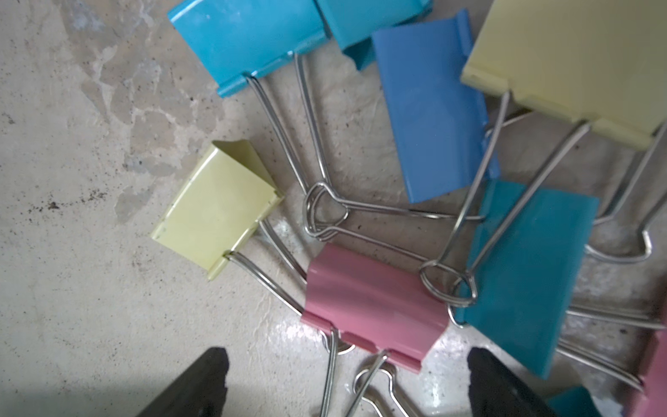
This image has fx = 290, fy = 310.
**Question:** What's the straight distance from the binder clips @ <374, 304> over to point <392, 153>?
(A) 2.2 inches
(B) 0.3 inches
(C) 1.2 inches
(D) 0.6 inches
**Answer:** A

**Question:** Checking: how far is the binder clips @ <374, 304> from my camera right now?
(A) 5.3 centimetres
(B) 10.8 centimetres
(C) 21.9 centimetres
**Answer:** B

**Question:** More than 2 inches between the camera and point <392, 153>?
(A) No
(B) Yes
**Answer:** B

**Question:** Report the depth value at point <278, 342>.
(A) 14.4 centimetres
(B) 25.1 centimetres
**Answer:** A

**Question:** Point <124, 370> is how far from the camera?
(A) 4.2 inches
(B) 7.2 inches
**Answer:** B

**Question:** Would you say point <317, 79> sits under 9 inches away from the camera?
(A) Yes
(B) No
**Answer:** A

